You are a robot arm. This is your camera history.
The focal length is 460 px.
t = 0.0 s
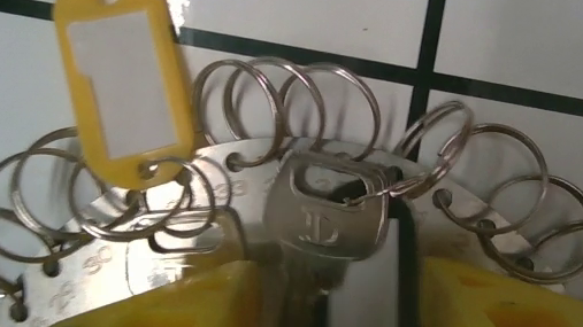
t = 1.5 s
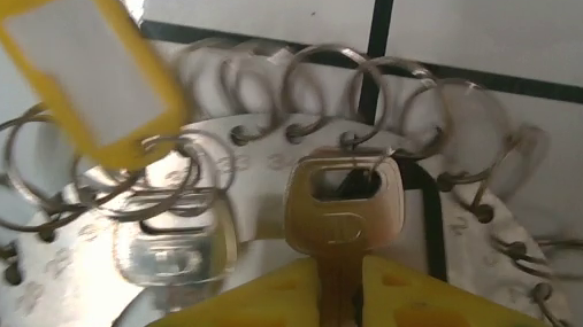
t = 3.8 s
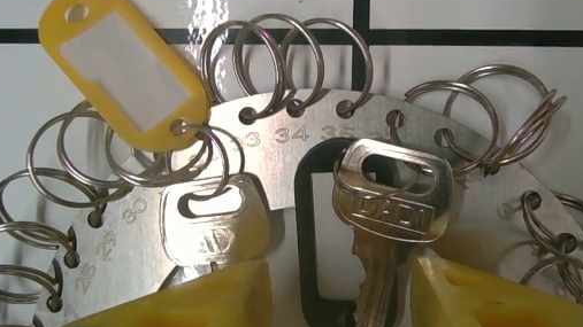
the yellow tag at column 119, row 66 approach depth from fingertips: 3.5 centimetres
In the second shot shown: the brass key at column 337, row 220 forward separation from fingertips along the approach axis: 0.7 centimetres
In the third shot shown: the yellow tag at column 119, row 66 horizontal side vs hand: left
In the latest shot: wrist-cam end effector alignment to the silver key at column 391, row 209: right by 1.1 centimetres / up by 0.9 centimetres
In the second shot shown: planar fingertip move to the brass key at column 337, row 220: left by 0.1 centimetres / up by 1.1 centimetres
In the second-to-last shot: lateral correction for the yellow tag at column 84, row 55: left
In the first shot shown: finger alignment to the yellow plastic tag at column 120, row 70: left by 4.8 centimetres / up by 3.7 centimetres
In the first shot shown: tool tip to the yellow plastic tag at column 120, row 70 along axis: 2.5 centimetres
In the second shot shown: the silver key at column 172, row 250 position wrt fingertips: left by 3.7 centimetres / up by 0.2 centimetres / forward by 0.7 centimetres
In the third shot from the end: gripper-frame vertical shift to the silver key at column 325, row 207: up by 1.3 centimetres
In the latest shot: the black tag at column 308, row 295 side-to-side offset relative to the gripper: left by 0.7 centimetres
